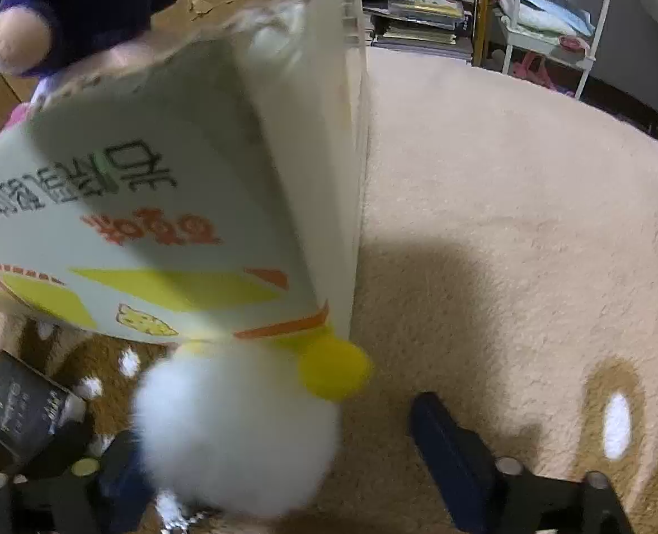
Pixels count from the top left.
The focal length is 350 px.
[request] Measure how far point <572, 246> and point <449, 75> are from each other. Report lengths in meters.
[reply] 0.152
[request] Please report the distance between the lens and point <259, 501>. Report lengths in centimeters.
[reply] 7.1
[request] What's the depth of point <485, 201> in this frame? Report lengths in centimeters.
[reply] 15.5
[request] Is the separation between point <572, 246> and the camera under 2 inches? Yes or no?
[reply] no
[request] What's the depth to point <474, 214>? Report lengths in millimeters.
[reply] 152
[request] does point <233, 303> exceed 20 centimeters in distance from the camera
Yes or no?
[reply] no
